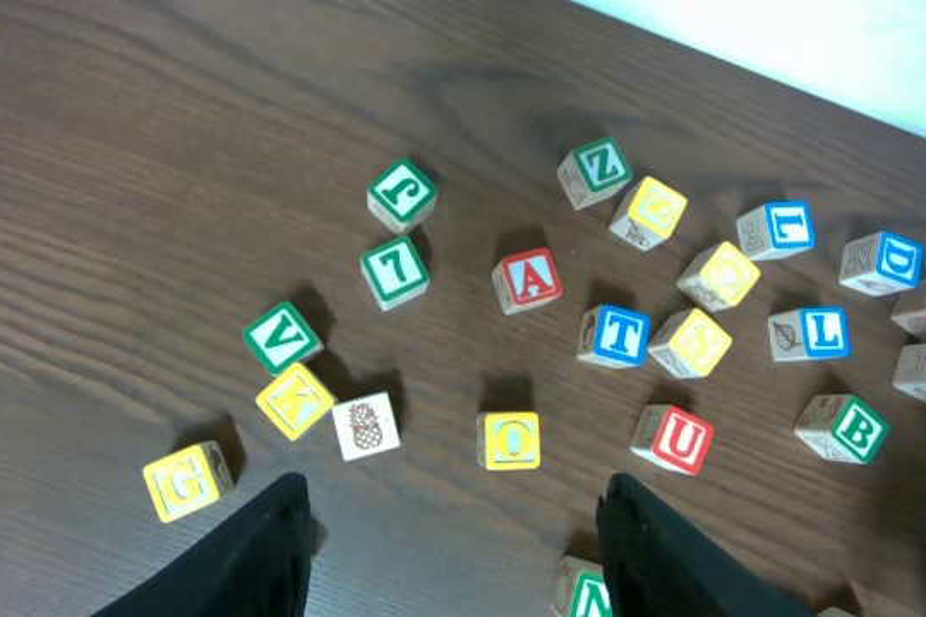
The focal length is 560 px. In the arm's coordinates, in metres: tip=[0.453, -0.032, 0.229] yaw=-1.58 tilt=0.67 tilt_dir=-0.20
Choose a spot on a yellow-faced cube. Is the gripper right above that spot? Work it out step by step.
Yellow-faced cube: at (297, 400)
Where the gripper would land: (391, 448)
Offset right in the image ≈ -0.049 m
Offset up in the image ≈ 0.025 m
Image right, in the arm's axes = (cos(yaw), sin(yaw)) = (cos(-1.58), sin(-1.58)) = (-0.009, -1.000)
Image up, in the arm's axes = (-sin(yaw), cos(yaw)) = (1.000, -0.009)
Move = offset right * image right + offset up * image up = -0.049 * (-0.009, -1.000) + 0.025 * (1.000, -0.009) = (0.025, 0.049) m
New position = tip + move = (0.453, -0.032) + (0.025, 0.049) = (0.478, 0.017) m
Distance to move = sqrt(0.025^2 + 0.049^2) = 0.055 m
Lined up (within 0.02 m)? 0.055 >= 0.02, so no
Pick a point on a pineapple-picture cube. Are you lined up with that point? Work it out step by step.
Pineapple-picture cube: at (362, 417)
Where the gripper would land: (391, 448)
Offset right in the image ≈ -0.015 m
Offset up in the image ≈ 0.016 m
Image right, in the arm's axes = (cos(yaw), sin(yaw)) = (cos(-1.58), sin(-1.58)) = (-0.009, -1.000)
Image up, in the arm's axes = (-sin(yaw), cos(yaw)) = (1.000, -0.009)
Move = offset right * image right + offset up * image up = -0.015 * (-0.009, -1.000) + 0.016 * (1.000, -0.009) = (0.016, 0.015) m
New position = tip + move = (0.453, -0.032) + (0.016, 0.015) = (0.469, -0.017) m
Distance to move = sqrt(0.016^2 + 0.015^2) = 0.022 m
Lined up (within 0.02 m)? 0.022 >= 0.02, so no
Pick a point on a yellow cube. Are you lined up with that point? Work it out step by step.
Yellow cube: at (715, 281)
Where the gripper would land: (391, 448)
Offset right in the image ≈ 0.190 m
Offset up in the image ≈ 0.098 m
Image right, in the arm's axes = (cos(yaw), sin(yaw)) = (cos(-1.58), sin(-1.58)) = (-0.009, -1.000)
Image up, in the arm's axes = (-sin(yaw), cos(yaw)) = (1.000, -0.009)
Move = offset right * image right + offset up * image up = 0.190 * (-0.009, -1.000) + 0.098 * (1.000, -0.009) = (0.096, -0.191) m
New position = tip + move = (0.453, -0.032) + (0.096, -0.191) = (0.549, -0.223) m
Distance to move = sqrt(0.096^2 + (-0.191)^2) = 0.214 m
Lined up (within 0.02 m)? 0.214 >= 0.02, so no
